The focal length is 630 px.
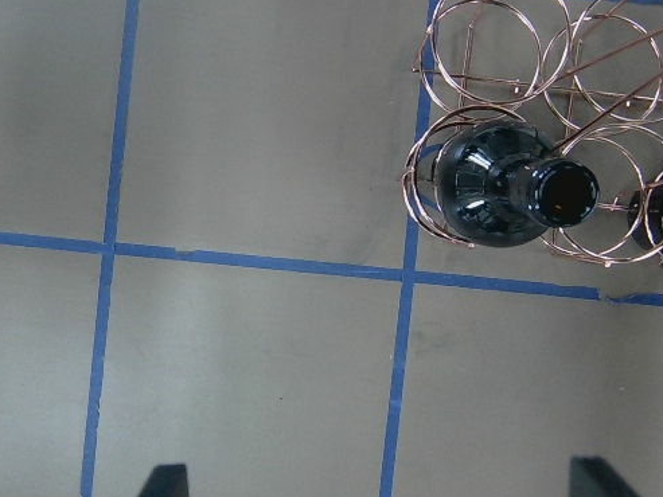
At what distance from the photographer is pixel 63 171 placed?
50.7 centimetres

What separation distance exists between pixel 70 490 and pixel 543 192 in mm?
456

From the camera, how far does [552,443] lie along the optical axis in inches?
19.88

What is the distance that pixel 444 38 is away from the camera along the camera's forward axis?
49.6cm

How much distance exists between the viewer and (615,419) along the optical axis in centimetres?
50.3

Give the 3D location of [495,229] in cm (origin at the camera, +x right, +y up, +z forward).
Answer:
(8.9, 1.1, 33.9)

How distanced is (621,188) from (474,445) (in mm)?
236

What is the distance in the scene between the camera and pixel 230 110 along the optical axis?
50.2 centimetres

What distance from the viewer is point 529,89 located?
0.476m

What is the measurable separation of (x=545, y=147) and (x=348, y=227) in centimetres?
20.0

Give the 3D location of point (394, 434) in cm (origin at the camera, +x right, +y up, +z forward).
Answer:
(5.1, -15.1, 50.7)

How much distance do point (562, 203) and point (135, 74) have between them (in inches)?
14.77

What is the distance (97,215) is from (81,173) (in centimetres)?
3.6

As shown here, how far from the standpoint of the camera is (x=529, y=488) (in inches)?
19.93

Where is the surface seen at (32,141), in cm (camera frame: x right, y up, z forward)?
(-24.3, 8.7, 50.6)

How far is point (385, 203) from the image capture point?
0.502 metres

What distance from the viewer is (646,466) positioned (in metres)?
0.504

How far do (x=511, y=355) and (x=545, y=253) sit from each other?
0.283ft
